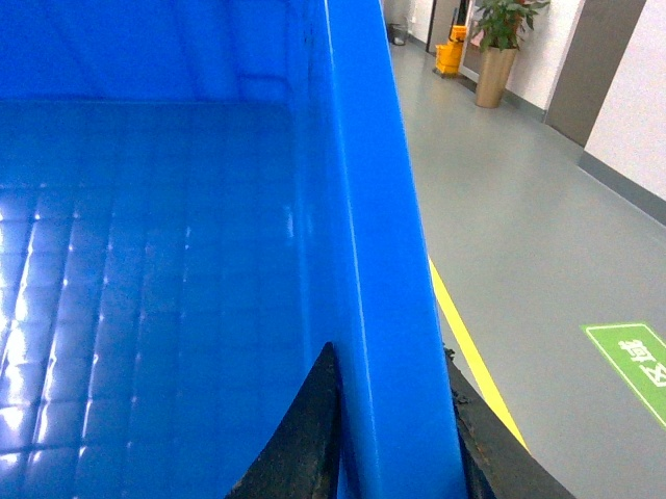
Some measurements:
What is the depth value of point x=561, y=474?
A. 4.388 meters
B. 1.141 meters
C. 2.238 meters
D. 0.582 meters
B.
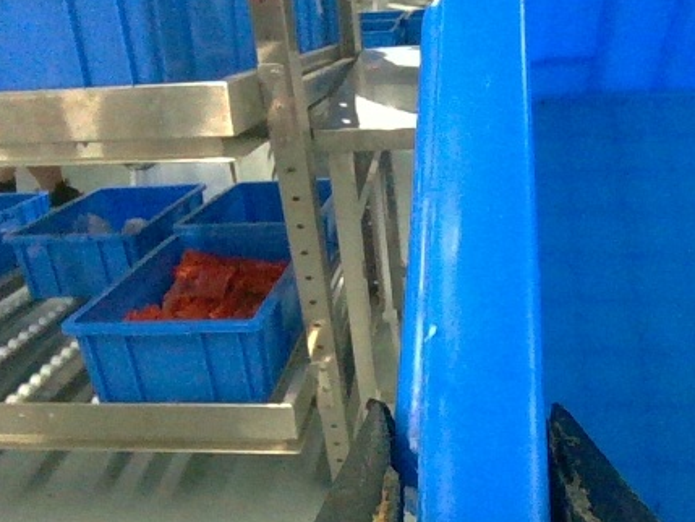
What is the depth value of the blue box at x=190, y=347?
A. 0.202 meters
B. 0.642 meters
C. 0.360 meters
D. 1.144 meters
D.
